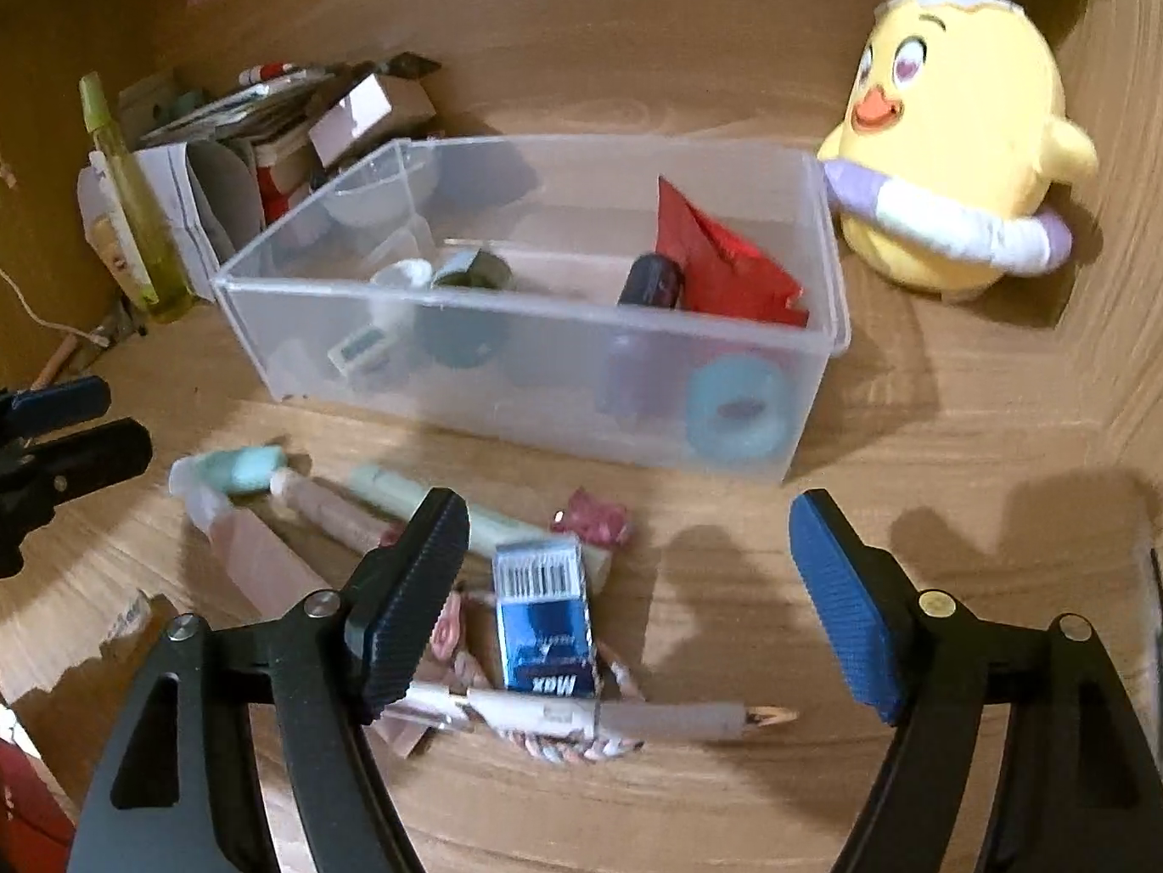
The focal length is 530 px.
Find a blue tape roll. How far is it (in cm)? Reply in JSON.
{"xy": [741, 393], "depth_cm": 15.7}
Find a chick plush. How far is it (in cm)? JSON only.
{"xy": [943, 155], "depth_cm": 19.7}
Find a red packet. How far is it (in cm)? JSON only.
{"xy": [731, 278], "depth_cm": 19.6}
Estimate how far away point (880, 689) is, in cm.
6.1
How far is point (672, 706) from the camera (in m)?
0.118
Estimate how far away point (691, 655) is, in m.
0.142
